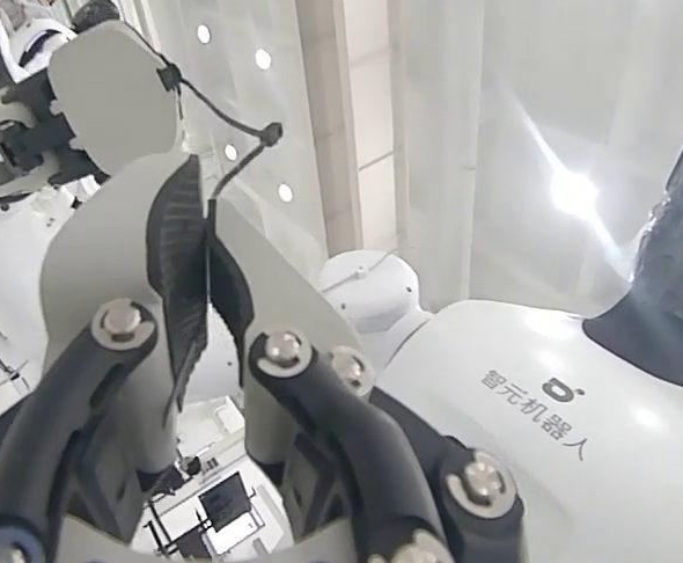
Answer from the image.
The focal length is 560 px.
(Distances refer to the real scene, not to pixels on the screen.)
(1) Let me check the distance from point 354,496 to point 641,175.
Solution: ~419.9 cm
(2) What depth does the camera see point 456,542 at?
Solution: ~7.8 cm
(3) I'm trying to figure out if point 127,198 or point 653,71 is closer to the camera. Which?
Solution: Point 127,198
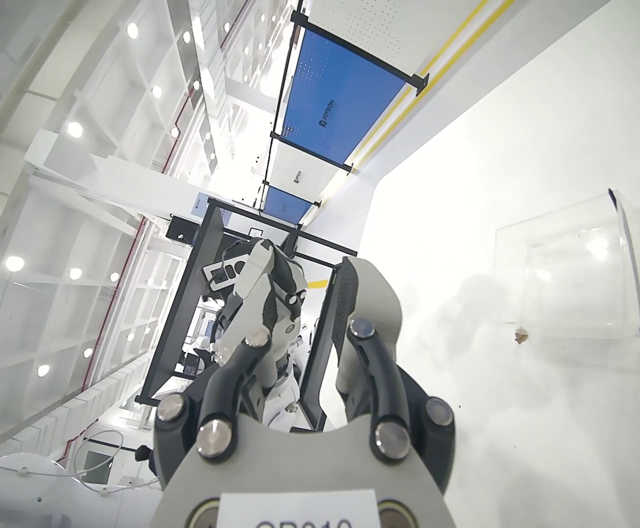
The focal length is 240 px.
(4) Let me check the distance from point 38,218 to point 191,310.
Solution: ~307.1 cm
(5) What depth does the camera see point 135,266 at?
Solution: ~402.1 cm
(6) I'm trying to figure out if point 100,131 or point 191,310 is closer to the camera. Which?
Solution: Point 191,310
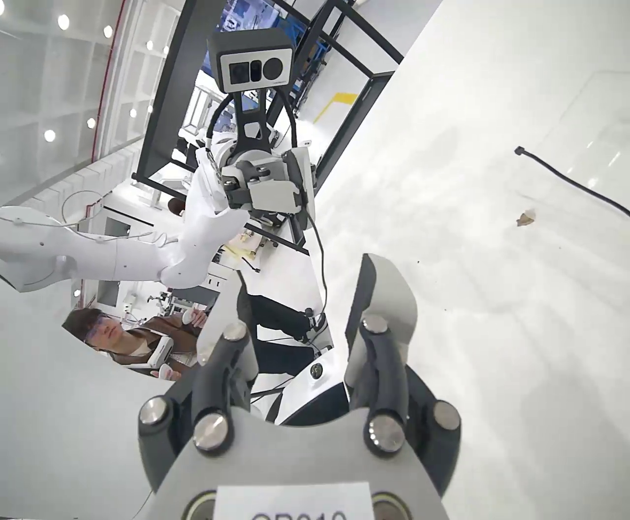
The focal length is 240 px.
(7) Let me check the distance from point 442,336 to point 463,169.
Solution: ~17.3 cm
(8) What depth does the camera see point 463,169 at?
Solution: ~24.1 cm
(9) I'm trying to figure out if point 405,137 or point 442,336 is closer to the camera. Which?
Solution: Point 442,336
